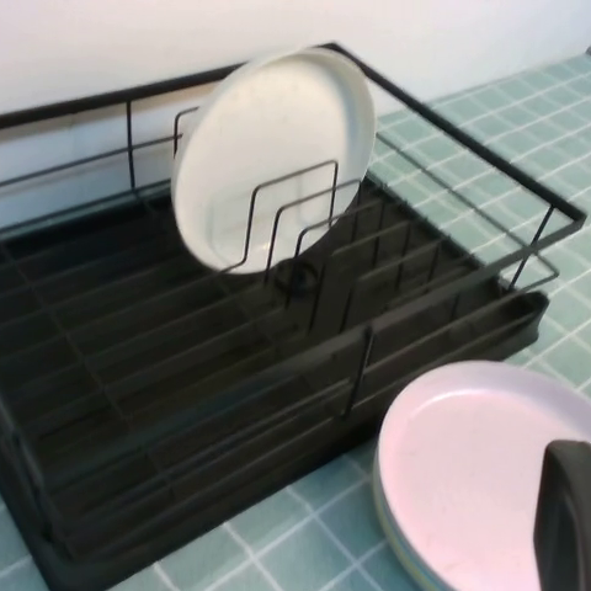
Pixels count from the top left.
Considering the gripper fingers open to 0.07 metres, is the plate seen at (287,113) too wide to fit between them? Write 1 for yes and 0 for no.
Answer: 1
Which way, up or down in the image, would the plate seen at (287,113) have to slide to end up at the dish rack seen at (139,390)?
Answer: Down
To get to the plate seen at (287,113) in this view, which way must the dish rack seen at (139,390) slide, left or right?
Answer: Right
